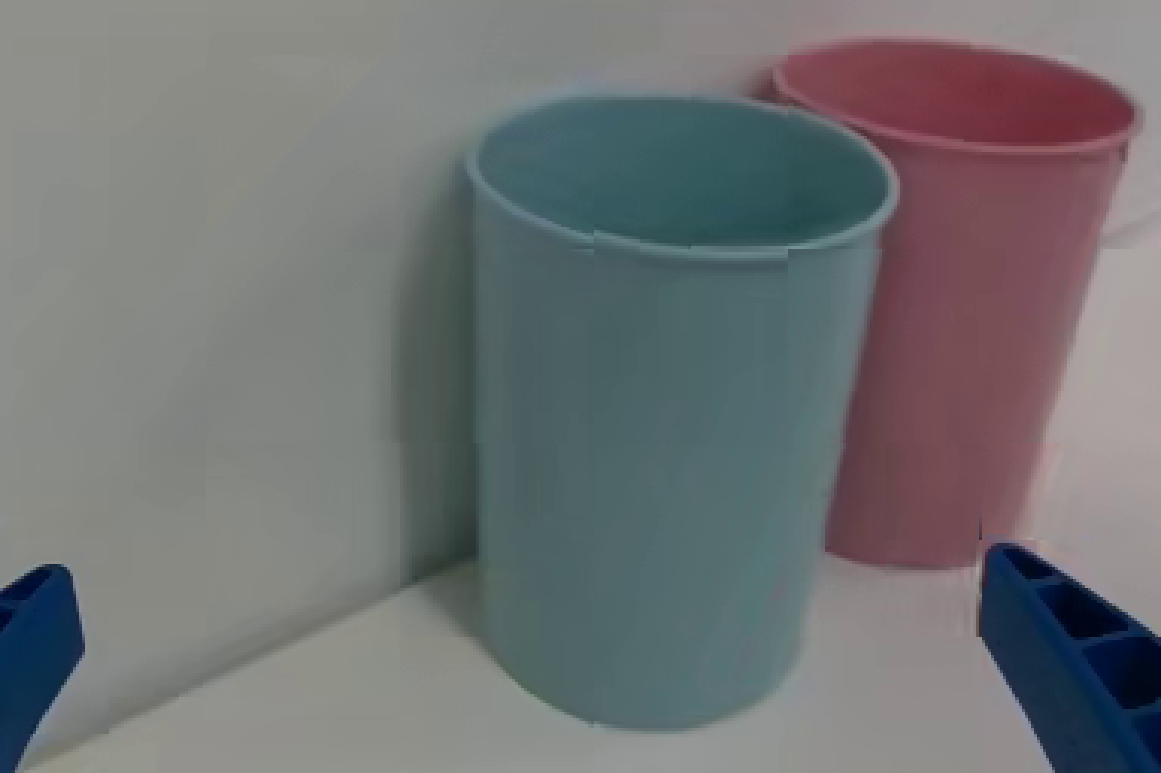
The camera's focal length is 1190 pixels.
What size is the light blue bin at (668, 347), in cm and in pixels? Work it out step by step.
Actual size ~ 26.6 cm
Edge pixels: (683, 98), (683, 726)
Size in the image = 726 - 98 = 628 px
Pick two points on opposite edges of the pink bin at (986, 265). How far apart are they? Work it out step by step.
Actual size ~ 26.3 cm
Edge pixels: (956, 46), (956, 565)
Size in the image = 565 - 46 = 519 px
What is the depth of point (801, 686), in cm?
51.1
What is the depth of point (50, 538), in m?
0.443
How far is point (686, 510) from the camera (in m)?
0.441
